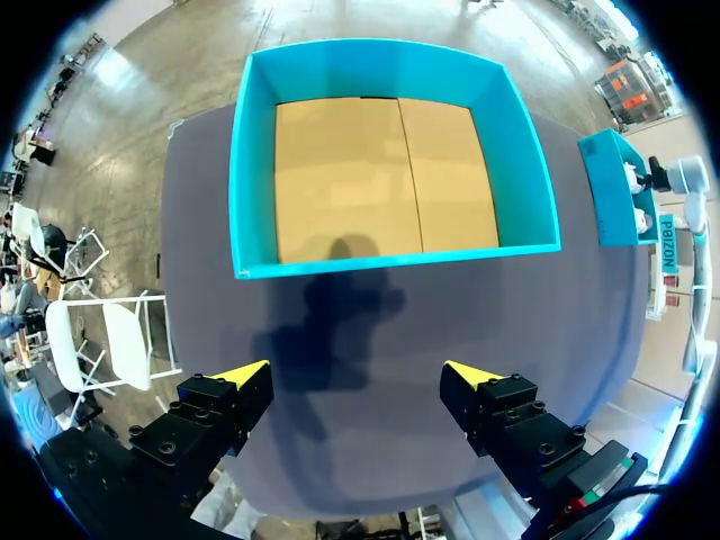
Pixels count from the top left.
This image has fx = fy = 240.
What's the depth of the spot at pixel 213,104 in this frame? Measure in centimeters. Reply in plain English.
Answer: Estimated at 112.4 centimetres.
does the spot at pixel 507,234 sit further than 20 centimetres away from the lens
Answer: Yes.
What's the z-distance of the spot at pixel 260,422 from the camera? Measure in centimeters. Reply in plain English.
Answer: Close to 34.8 centimetres.
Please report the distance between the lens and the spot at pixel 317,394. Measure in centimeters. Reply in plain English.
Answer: 35.2 centimetres from the camera.
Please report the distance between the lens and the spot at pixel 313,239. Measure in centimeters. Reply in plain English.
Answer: The camera is 33.4 centimetres from the spot at pixel 313,239.
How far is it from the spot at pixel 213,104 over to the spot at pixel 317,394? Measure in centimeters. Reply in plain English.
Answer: Best guess: 188.3 centimetres.
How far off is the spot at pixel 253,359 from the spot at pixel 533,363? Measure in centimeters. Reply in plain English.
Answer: roughly 54.6 centimetres
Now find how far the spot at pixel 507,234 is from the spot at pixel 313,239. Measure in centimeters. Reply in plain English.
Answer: Around 30.6 centimetres.
